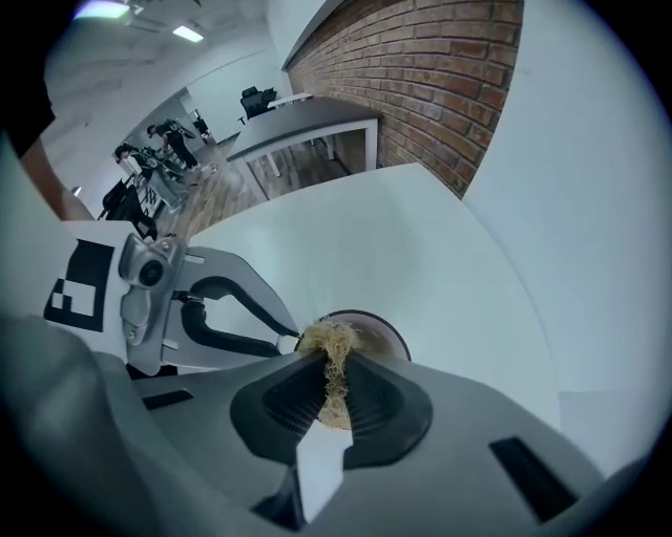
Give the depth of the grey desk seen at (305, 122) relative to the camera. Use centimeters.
about 60.1cm
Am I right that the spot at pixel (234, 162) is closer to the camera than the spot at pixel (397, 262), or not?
no
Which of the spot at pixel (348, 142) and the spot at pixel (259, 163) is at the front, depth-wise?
the spot at pixel (348, 142)
